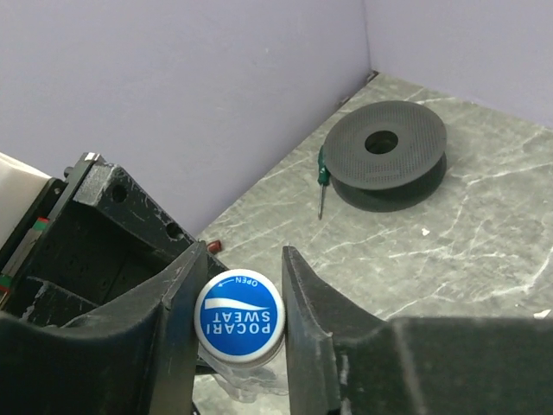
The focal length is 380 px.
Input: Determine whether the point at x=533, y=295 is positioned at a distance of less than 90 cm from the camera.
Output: yes
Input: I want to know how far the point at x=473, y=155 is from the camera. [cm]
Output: ~64.0 cm
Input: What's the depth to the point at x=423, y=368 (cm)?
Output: ~3.1 cm
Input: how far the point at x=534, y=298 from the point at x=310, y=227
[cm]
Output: ~33.1 cm
